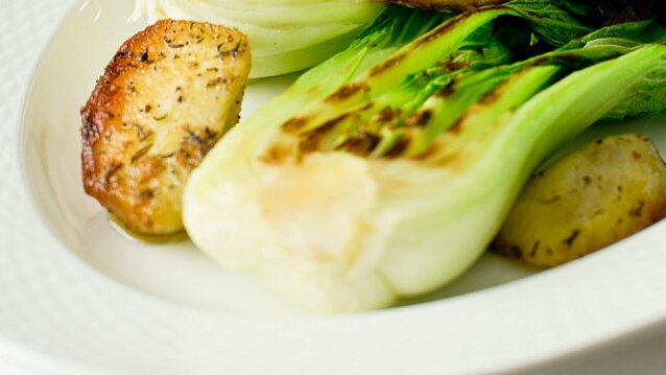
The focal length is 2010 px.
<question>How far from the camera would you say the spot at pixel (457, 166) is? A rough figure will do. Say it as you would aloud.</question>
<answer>thirty-nine centimetres</answer>
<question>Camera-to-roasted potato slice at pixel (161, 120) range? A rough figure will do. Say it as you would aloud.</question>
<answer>forty-two centimetres</answer>
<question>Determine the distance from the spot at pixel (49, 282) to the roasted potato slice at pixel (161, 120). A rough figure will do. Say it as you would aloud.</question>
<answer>five centimetres</answer>
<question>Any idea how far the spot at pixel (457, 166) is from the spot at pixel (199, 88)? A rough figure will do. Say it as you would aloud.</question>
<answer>six centimetres</answer>
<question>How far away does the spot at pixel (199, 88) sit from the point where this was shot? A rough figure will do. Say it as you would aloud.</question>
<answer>forty-three centimetres</answer>
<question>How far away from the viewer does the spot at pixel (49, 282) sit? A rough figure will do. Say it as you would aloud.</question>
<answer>thirty-nine centimetres</answer>
